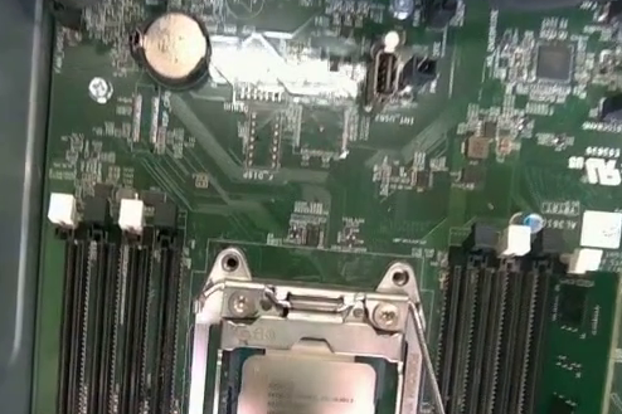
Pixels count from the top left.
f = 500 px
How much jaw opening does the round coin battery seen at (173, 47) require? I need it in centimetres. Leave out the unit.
2.4
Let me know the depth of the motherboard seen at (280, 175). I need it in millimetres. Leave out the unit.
165
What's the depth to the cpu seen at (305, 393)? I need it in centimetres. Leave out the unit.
16.1
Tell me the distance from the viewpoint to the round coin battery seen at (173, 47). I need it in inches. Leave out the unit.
6.2
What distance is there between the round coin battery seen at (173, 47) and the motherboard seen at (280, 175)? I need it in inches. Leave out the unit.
2.1
